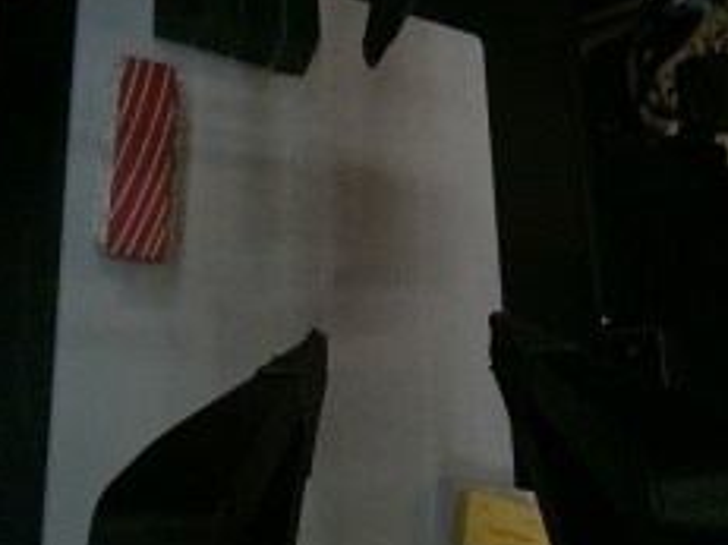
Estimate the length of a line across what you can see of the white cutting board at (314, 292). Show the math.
Real size ≈ 29.1 cm
Endpoints: (61, 292), (499, 292)
Size in the image = 499 - 61 = 438 px
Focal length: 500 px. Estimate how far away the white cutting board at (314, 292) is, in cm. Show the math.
Depth = focal length · real size / size in the image = 500 · 29.1 / 438 = 33.2 cm
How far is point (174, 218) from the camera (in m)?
0.290
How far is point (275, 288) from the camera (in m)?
0.311
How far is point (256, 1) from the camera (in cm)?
29.9
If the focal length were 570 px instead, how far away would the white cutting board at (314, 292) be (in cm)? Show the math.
Depth = focal length · real size / size in the image = 570 · 29.1 / 438 = 37.9 cm
